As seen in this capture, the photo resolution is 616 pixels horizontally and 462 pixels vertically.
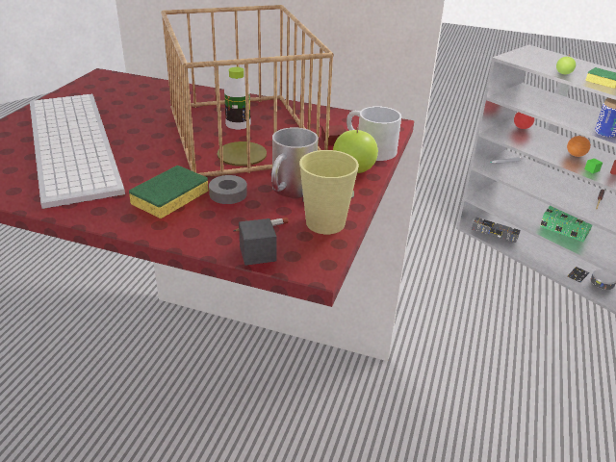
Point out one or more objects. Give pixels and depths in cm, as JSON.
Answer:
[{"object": "keyboard", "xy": [72, 152], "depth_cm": 108.4}, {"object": "mug", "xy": [378, 130], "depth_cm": 109.9}, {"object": "cup", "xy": [327, 191], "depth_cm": 87.1}]

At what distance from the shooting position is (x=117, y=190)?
99.2 centimetres

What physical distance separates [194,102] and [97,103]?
0.215m

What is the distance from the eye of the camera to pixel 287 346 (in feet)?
6.338

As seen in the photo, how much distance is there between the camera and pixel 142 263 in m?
2.260

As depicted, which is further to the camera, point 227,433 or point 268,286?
point 227,433

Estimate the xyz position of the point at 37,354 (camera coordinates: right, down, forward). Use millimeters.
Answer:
(-846, 386, 1866)

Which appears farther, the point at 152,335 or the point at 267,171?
the point at 152,335

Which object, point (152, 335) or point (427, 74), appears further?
point (152, 335)

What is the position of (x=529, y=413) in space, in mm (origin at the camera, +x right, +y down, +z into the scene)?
(647, 532, 1742)

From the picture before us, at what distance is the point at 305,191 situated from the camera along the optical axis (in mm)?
896

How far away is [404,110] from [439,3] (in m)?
0.254

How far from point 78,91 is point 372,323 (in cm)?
104.9

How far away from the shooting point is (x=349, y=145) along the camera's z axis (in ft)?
3.420

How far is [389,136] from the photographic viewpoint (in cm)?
110.8

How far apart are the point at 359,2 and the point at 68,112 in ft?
2.192

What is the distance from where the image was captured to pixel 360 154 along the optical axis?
1.041 meters

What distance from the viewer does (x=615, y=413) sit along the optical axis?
1753 mm
